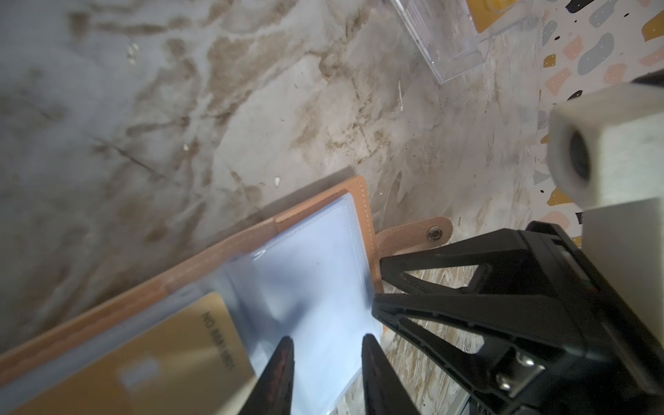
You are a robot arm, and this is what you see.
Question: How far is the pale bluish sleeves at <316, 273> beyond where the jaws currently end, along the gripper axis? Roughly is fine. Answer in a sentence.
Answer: The gripper's remaining advance to be level with the pale bluish sleeves at <316, 273> is 1 in.

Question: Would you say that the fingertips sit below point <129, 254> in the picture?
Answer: Yes.

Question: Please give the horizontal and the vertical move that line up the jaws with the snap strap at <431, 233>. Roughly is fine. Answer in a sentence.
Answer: Along its own axes, the gripper should go toward the snap strap at <431, 233> by 3 in to the right and 0 in up.

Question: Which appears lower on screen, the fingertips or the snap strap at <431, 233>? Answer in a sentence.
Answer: The fingertips are lower in the photo.

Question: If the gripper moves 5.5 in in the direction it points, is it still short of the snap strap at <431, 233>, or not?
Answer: no

